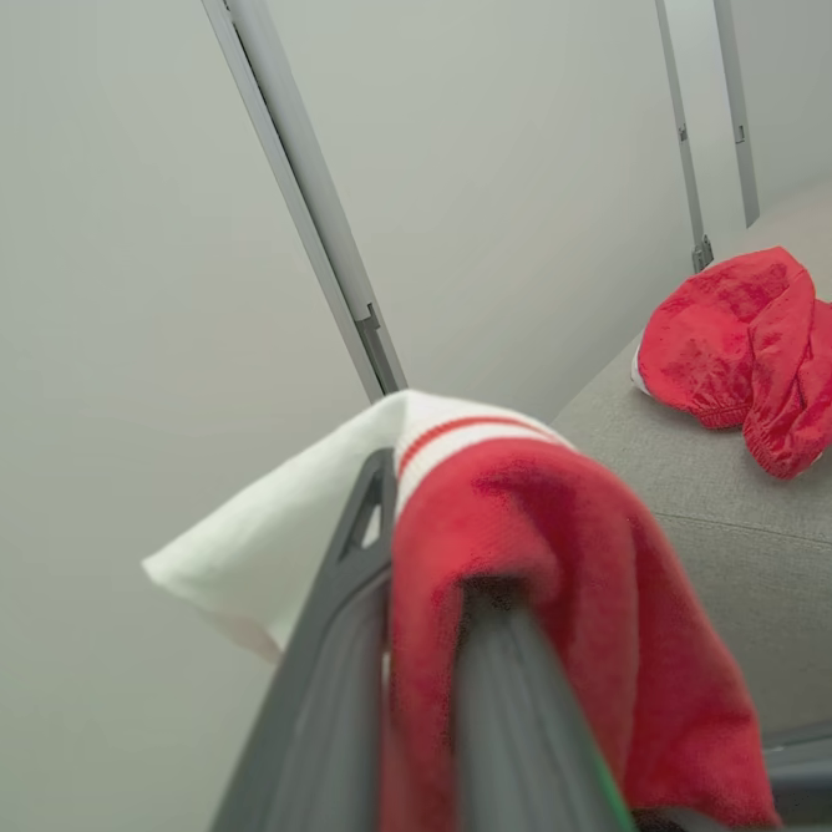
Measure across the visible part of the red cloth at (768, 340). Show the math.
Actual size ≈ 13.7 cm
Edges: (711, 427), (809, 278)
Size in pixels = √((809 − 711)² + (427 − 278)²) = 178 px
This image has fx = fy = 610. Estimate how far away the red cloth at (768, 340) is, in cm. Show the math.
Depth = focal length × actual size ÷ size in pixels = 610 × 13.7 ÷ 178 = 46.9 cm
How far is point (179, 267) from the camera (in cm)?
59.3
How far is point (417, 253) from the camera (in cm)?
82.9
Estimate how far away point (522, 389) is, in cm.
101.8
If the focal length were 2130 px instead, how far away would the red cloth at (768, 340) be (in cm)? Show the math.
Depth = focal length × actual size ÷ size in pixels = 2130 × 13.7 ÷ 178 = 163.9 cm
